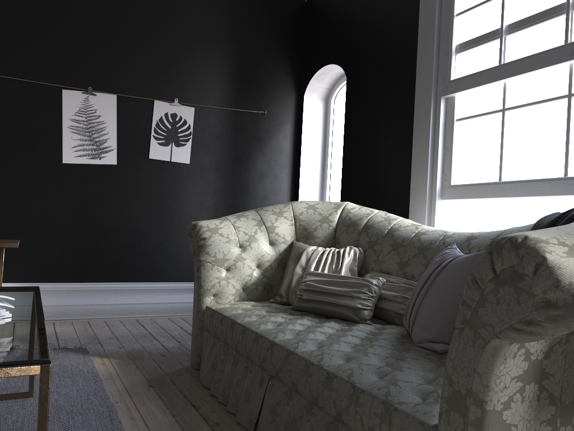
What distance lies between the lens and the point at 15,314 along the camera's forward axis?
179cm

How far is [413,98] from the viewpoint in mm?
3905

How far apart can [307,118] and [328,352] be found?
3.94 meters

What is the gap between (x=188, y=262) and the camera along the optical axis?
5021mm

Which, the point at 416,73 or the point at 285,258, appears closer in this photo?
the point at 285,258

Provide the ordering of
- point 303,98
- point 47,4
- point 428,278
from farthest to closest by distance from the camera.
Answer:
point 303,98 → point 47,4 → point 428,278

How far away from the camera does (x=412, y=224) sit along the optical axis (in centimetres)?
308

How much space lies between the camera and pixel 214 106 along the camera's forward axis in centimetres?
511

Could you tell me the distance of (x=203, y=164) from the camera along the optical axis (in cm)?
508

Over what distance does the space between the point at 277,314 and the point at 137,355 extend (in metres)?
1.28

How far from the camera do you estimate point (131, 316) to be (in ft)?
15.5

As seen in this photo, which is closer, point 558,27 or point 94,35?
point 558,27

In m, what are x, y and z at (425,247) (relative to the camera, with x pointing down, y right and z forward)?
(0.12, 0.78, 2.80)

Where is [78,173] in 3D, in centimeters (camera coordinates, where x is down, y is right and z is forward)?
(-48, -190, 453)

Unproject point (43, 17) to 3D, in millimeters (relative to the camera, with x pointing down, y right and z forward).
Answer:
(-1831, -2143, 4373)

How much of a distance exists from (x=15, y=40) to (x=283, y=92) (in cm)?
260

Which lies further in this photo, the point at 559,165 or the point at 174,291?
the point at 174,291

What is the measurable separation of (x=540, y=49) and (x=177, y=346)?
10.1ft

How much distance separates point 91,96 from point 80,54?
0.38 meters

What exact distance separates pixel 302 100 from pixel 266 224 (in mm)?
2552

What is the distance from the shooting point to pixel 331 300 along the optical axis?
2649 millimetres

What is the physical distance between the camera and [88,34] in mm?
4544

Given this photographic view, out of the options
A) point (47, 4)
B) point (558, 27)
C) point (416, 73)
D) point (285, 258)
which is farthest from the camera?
point (47, 4)
